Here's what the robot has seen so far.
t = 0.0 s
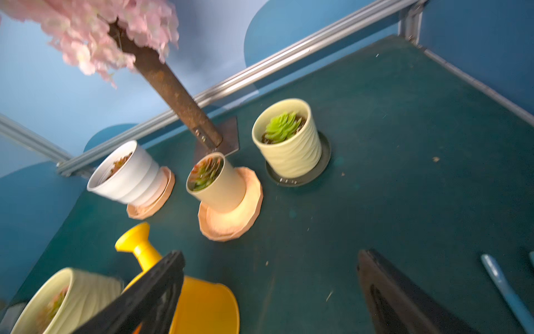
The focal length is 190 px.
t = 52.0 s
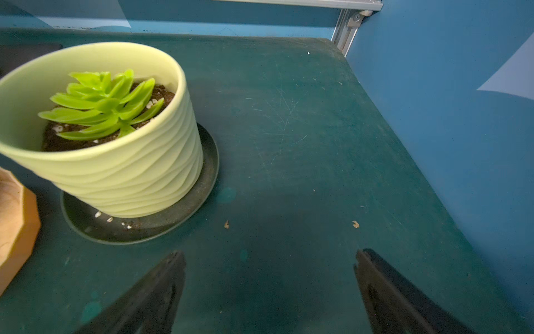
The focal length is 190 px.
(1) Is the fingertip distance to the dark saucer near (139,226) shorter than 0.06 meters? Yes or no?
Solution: no
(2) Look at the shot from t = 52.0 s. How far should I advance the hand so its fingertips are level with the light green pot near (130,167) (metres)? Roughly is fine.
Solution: 0.04 meters
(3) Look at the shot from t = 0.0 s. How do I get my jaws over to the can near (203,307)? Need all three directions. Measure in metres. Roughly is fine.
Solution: 0.07 meters to the left / 0.15 meters down / 0.06 meters forward
